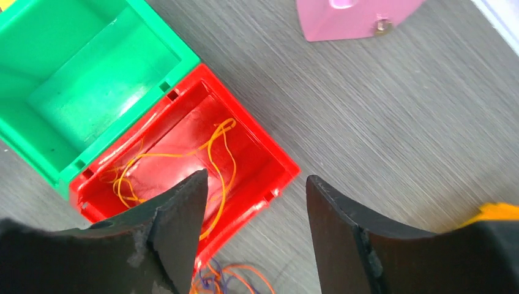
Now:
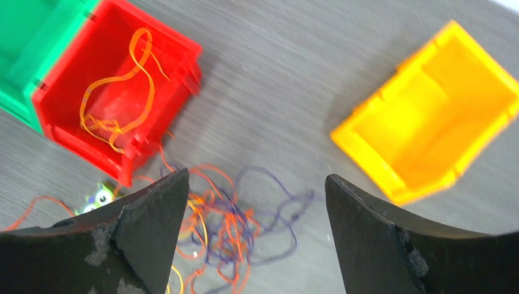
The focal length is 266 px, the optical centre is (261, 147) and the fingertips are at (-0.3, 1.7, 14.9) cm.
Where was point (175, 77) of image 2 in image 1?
[261, 199]
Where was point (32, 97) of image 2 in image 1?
[70, 183]
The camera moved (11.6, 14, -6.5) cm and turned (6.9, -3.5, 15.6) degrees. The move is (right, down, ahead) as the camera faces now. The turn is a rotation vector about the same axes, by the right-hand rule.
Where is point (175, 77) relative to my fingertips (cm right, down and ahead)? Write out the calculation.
Same point in image 1: (261, 199)
Lens distortion: small
Without the rotation = (261, 199) rotated by (-6.9, 3.5, -15.6) degrees = (296, 229)
Disparity in y = 229 - 77 = 152 px
Pixels from centre = 229 - 147 = 82 px
Depth = (focal length × move down - pixels from centre × move ahead) / disparity = (266 × 14 - 82 × (-6.5)) / 152 = (3724 - (-533)) / 152 = 4257 / 152 = 28.0 cm
Right of the camera = (x - centre x) × depth / focal length = (175 - 261) × 28.0 / 266 = -9.1 cm
Down from the camera = (y - centre y) × depth / focal length = (77 - 147) × 28.0 / 266 = -7.4 cm
From the fingertips = (right, down, depth) - fingertips = (-9.1, -7.4, 28.0) - (-0.3, 1.7, 14.9) = (-8.8, -9.1, 13.1) cm
Is that point where the fingertips would close? no
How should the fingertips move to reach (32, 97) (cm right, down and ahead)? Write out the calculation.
Same point in image 1: (70, 183)
Lens distortion: small
Without the rotation = (70, 183) rotated by (-6.9, 3.5, -15.6) degrees = (108, 262)
Disparity in y = 262 - 97 = 165 px
Pixels from centre = 262 - 147 = 115 px
Depth = (focal length × move down - pixels from centre × move ahead) / disparity = (266 × 14 - 115 × (-6.5)) / 165 = (3724 - (-747.5)) / 165 = 4471.5 / 165 = 27.1 cm
Right of the camera ≈ -23.6 cm
Down from the camera ≈ -5.2 cm
From the fingertips = (right, down, depth) - fingertips = (-23.6, -5.2, 27.1) - (-0.3, 1.7, 14.9) = (-23.3, -6.9, 12.2) cm
Is that point where the fingertips would close? no
